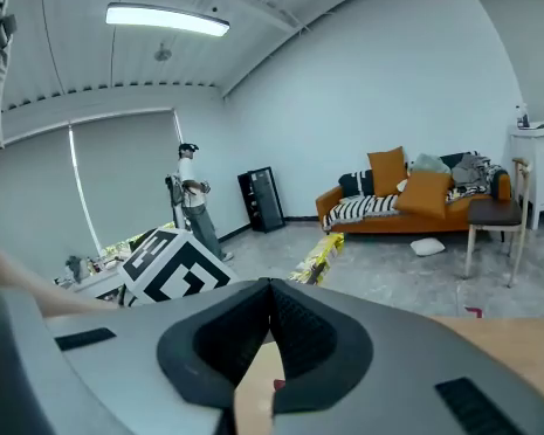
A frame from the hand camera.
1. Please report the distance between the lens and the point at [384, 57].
approx. 4 ft
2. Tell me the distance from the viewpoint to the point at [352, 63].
approx. 5 ft
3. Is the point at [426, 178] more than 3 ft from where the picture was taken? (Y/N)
Y
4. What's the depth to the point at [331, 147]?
approx. 7 ft
